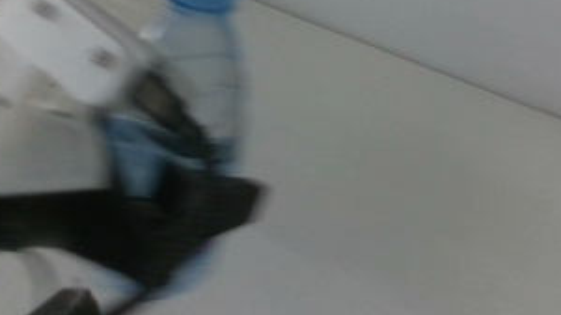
**Question:** Where along the depth axis is the spot at pixel (496,205), counting from the camera in centimeters? Digits only.
**Answer:** 56.5

**Question:** Where along the depth axis is the spot at pixel (205,233), counting from the camera in centimeters? Digits only.
**Answer:** 36.0

**Question:** Where along the depth axis is the spot at pixel (245,299), counting from the camera in centimeters? Digits only.
**Answer:** 53.6

**Question:** Where along the depth axis is the spot at pixel (356,144), counting from the camera in centimeters? Digits only.
**Answer:** 60.8

**Question:** Where along the depth axis is the spot at pixel (474,36), counting from the camera in centimeters? Digits only.
**Answer:** 60.9

**Question:** Where along the depth axis is the spot at pixel (297,64), counting from the camera in centimeters? Digits only.
**Answer:** 66.4

